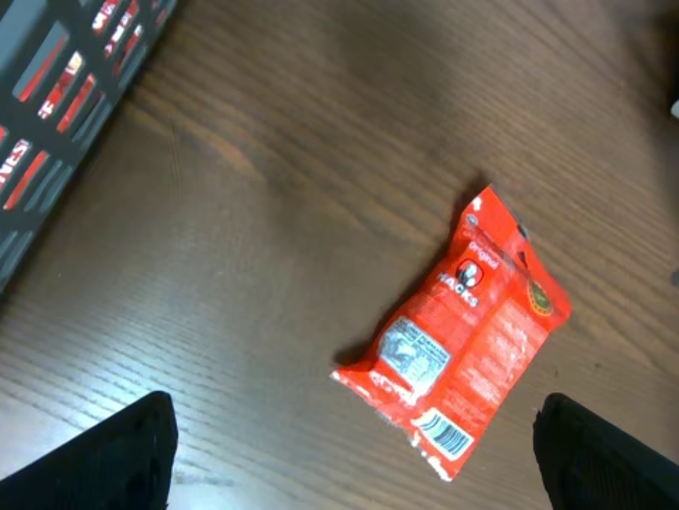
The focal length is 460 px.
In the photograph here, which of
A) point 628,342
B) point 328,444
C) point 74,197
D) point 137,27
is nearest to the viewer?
point 137,27

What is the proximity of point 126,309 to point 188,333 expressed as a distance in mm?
39

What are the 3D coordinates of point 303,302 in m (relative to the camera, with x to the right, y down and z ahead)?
(-0.024, 0.031, 0.305)

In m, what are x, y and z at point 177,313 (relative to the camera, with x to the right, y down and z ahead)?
(-0.100, 0.036, 0.288)

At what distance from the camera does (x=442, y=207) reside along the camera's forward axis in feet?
1.075

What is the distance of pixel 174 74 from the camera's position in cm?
29.0

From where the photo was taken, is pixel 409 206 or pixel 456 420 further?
pixel 409 206

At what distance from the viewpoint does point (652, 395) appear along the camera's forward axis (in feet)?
1.199

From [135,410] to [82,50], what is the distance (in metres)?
0.141

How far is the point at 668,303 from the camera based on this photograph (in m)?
0.370

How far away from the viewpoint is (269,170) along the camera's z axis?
30.2 cm

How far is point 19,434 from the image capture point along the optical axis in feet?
0.881

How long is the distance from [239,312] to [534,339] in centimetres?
19.6

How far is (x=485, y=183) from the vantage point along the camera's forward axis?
0.335 metres

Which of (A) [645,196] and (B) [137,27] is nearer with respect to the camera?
(B) [137,27]

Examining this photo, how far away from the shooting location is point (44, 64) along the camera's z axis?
145 mm

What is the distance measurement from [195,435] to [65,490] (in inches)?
9.71
